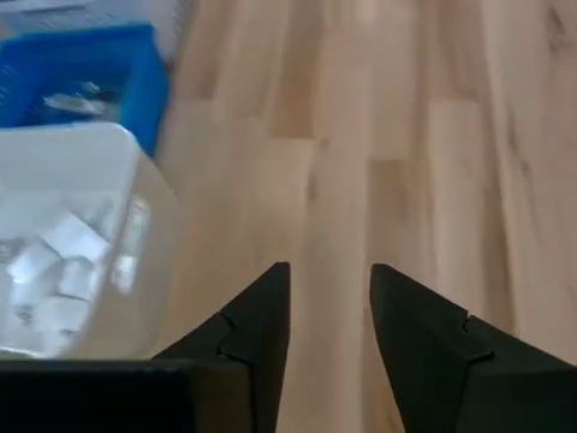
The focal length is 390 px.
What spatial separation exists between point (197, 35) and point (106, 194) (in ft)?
0.59

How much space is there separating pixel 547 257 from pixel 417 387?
0.20 m

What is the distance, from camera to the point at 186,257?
0.932 feet

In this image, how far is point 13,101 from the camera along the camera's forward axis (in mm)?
348

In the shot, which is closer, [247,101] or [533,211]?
[533,211]

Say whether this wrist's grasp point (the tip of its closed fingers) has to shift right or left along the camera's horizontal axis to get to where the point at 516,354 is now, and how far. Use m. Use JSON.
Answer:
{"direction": "right", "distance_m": 0.022}

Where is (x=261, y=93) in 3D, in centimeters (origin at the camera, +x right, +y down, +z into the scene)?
(-2.3, -10.5, 33.2)

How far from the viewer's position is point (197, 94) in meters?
0.35

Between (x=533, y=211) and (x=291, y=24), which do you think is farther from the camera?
(x=291, y=24)

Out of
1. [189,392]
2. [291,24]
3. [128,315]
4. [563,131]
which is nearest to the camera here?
[189,392]

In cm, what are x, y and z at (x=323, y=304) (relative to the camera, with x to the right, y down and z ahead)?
(2.3, 5.7, 24.9)

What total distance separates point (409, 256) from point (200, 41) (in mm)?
282

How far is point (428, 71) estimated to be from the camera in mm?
303

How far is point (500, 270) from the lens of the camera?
232mm

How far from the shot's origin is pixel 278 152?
304mm

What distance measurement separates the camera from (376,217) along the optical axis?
0.866 ft

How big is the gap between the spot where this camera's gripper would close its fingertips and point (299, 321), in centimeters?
14.7

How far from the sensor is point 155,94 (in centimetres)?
32.5

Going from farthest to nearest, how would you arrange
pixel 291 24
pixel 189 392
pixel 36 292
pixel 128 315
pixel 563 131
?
pixel 291 24 → pixel 36 292 → pixel 563 131 → pixel 128 315 → pixel 189 392

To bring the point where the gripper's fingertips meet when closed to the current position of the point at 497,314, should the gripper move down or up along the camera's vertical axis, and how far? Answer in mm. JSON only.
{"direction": "down", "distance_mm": 37}

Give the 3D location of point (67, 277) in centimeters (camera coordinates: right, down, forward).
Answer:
(-16.4, 4.5, 29.2)

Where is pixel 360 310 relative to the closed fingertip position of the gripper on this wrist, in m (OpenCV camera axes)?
(0.032, 0.039, 0.133)

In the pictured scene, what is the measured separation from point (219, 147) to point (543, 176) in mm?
236

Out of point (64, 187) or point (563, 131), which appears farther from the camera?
point (64, 187)

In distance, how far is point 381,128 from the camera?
29.1 cm

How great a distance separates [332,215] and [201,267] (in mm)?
100

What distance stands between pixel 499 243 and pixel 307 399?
152 millimetres
